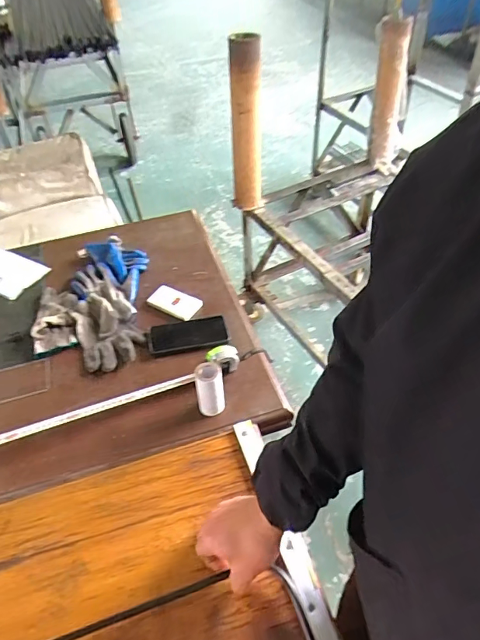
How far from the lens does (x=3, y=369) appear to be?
2.920ft

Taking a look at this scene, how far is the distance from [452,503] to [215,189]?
106.01 inches

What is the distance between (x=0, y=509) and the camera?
27.36 inches

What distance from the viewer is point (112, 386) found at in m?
0.833

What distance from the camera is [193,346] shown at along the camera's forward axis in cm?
89.7

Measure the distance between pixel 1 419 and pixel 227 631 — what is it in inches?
20.43

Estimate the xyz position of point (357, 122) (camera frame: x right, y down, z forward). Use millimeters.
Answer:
(646, -1085, 2504)

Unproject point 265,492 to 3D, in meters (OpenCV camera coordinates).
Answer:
(0.031, 0.209, 0.552)

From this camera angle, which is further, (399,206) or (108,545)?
(108,545)

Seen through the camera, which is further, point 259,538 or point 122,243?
point 122,243

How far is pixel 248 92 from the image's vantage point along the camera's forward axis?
1.356 metres

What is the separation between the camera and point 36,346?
908 millimetres

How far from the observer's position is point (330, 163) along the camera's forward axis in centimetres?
252.6

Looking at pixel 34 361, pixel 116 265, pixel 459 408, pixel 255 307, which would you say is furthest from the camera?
pixel 255 307

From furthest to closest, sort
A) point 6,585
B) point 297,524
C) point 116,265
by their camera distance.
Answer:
1. point 116,265
2. point 6,585
3. point 297,524

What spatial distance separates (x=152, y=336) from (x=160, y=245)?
0.312m

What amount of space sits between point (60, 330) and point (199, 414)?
0.352m

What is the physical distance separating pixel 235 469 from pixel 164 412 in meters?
0.168

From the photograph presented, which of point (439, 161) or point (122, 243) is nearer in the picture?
point (439, 161)

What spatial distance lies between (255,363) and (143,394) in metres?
0.214

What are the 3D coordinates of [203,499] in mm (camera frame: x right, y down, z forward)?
(-55, 274, 695)

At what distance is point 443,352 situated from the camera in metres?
0.272

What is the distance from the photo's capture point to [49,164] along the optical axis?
6.483 feet
